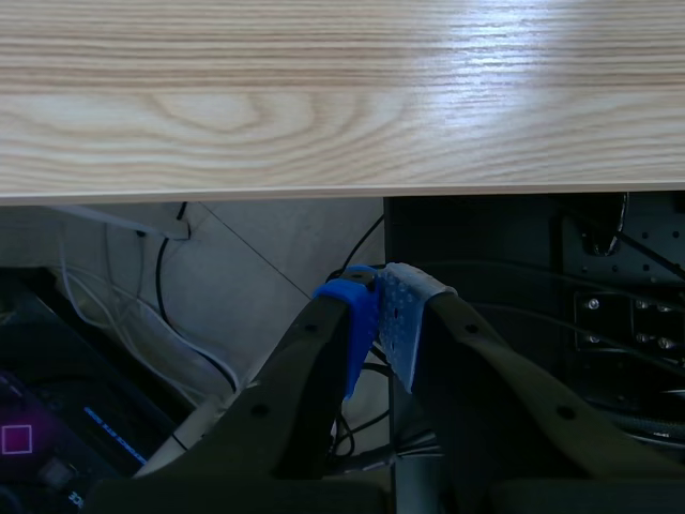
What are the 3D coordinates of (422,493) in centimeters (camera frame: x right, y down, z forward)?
(7.1, 21.1, 38.8)

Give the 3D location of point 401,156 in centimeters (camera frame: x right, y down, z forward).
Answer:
(2.0, -3.9, 15.2)

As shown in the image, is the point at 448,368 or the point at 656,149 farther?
the point at 656,149

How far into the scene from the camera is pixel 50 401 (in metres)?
0.647

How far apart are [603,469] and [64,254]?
3.338 feet

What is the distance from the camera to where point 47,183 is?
145mm

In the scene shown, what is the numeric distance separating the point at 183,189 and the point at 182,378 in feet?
2.700

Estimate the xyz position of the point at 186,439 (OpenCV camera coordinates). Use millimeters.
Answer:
(-246, 270, 648)

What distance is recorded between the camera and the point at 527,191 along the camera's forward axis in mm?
160

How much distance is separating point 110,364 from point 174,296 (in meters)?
0.176

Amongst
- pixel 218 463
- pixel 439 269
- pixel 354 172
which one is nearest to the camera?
pixel 218 463

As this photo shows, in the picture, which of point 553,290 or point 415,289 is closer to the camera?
point 415,289

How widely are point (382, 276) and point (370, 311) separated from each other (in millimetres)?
12

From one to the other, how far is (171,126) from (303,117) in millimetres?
46

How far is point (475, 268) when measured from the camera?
390mm

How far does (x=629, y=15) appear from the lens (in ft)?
0.519

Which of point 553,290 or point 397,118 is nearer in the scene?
point 397,118

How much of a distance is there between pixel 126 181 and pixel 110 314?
0.834 m

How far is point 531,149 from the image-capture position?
155 mm

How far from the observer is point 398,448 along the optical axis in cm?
37.8

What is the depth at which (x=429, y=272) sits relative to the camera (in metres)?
0.387

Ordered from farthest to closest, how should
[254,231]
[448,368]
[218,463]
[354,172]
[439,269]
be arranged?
[254,231]
[439,269]
[354,172]
[448,368]
[218,463]

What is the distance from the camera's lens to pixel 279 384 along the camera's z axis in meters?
0.074
